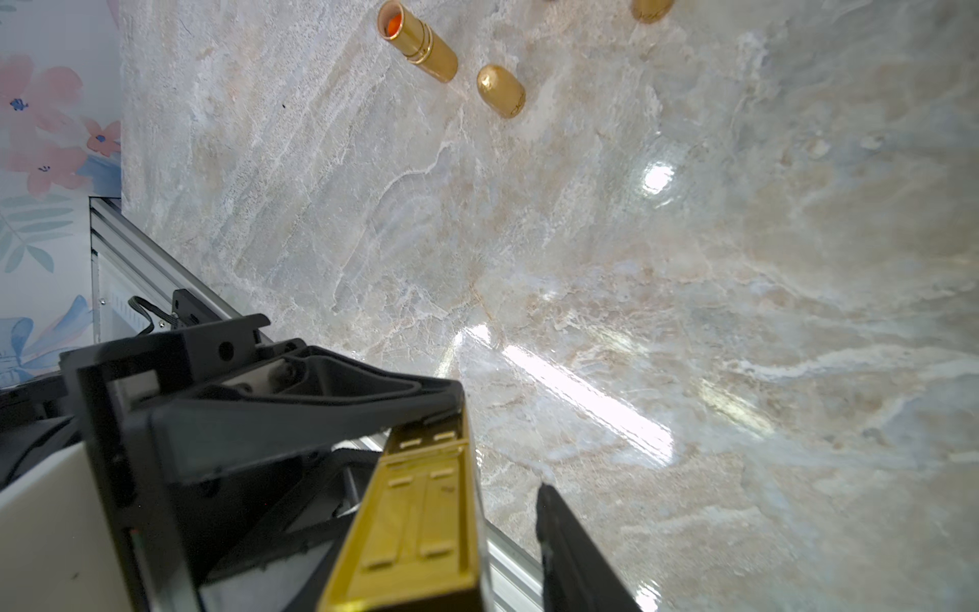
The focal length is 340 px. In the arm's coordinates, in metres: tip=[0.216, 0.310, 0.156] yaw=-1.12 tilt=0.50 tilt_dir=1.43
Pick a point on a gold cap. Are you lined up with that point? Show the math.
Gold cap: at (501, 90)
Where the gripper would land: (562, 349)
Gap right in the image ≈ -0.032 m
Gap up in the image ≈ 0.138 m
Image right, in the arm's axes = (cos(yaw), sin(yaw)) = (cos(-1.12), sin(-1.12)) = (0.436, -0.900)
Image up, in the arm's axes = (-sin(yaw), cos(yaw)) = (0.900, 0.436)
Move = gap right × image right + gap up × image up = -0.032 × (0.436, -0.900) + 0.138 × (0.900, 0.436) = (0.110, 0.089) m
New position = tip + move = (0.216, 0.310) + (0.110, 0.089) = (0.326, 0.399) m
Length of the move = √(0.110² + 0.089²) = 0.141 m
Lined up (within 0.02 m)? 0.141 ≥ 0.02, so no
